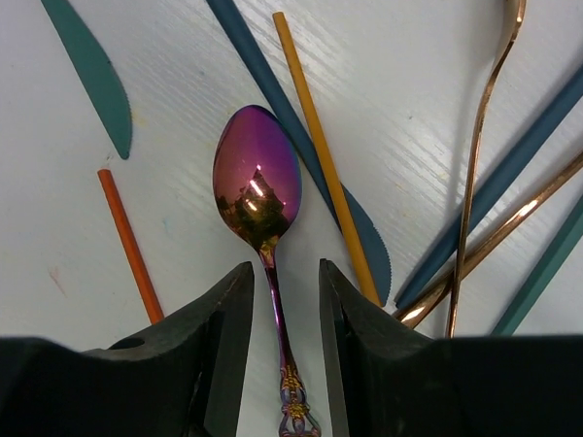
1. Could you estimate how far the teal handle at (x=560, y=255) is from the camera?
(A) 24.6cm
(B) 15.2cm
B
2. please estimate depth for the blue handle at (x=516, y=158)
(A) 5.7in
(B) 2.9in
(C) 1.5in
A
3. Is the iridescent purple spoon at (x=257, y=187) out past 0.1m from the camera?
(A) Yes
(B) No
A
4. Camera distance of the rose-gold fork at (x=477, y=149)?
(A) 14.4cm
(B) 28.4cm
A
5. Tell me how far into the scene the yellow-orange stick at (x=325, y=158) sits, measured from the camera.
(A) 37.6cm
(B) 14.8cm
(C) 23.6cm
B
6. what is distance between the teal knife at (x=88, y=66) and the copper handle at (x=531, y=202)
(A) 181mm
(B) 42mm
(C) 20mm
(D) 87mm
A
